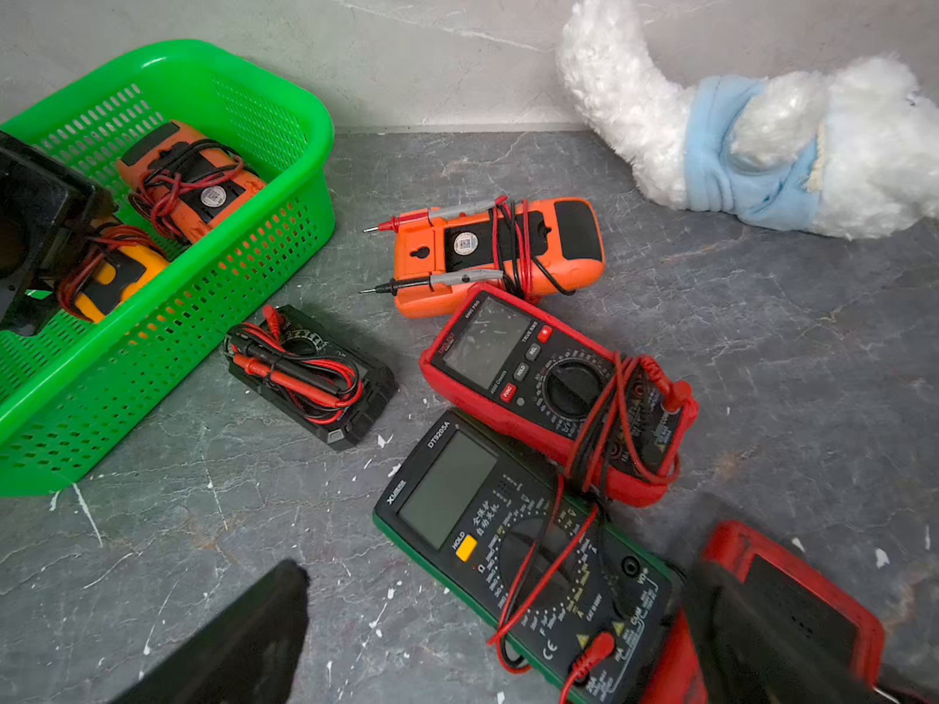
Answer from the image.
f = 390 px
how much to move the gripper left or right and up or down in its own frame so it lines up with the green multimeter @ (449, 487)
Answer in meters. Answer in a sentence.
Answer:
It's 0.036 metres to the left and 0.094 metres down in the gripper's frame.
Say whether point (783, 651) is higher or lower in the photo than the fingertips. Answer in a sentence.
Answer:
In the photo, point (783, 651) appears lower than the fingertips.
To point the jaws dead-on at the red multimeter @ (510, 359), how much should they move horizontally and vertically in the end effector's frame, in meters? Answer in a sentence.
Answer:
The sideways and vertical offset from the gripper's axis to the red multimeter @ (510, 359) is 0.002 metres to the right and 0.033 metres down.
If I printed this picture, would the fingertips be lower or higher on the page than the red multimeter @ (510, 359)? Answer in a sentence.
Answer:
The fingertips are lower in the picture.
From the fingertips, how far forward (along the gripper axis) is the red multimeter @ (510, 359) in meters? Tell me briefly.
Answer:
0.169 metres more.
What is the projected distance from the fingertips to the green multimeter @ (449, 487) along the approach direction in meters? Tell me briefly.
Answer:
About 0.124 metres, forward only.
